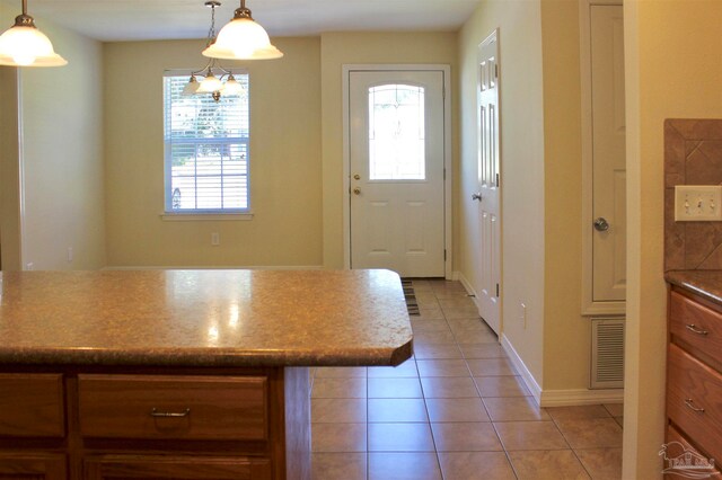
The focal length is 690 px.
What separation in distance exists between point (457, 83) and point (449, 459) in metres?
4.47

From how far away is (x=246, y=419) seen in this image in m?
1.40

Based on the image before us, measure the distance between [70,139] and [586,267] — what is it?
4839 mm

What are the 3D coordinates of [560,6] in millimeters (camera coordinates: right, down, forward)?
(927, -1089, 3195)

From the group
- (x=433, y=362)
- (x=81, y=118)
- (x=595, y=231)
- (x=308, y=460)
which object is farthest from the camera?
(x=81, y=118)

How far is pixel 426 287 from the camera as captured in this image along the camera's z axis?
6340mm

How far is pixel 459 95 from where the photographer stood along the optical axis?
647 centimetres

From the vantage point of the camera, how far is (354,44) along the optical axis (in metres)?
6.47

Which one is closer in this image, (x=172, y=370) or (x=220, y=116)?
(x=172, y=370)

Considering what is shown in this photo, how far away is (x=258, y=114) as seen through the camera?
6832 mm

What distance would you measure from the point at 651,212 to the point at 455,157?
456cm

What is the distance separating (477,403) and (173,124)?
4.74m

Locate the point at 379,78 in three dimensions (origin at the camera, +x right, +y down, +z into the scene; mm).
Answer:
(176, -1529, 6484)

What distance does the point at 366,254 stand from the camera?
21.8 ft

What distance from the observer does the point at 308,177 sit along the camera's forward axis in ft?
22.7

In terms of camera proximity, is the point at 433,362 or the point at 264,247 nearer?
the point at 433,362

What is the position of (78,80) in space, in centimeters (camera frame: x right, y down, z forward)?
(-260, -147, 632)

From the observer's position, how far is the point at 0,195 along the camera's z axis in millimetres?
5285

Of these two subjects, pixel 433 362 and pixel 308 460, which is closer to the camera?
pixel 308 460

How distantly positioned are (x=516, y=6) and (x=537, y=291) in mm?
1627

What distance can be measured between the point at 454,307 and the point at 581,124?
102 inches

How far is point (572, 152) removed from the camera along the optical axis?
3.21 meters

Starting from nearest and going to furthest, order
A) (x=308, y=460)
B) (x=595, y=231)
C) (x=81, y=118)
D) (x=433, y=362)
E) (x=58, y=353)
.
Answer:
(x=58, y=353), (x=308, y=460), (x=595, y=231), (x=433, y=362), (x=81, y=118)
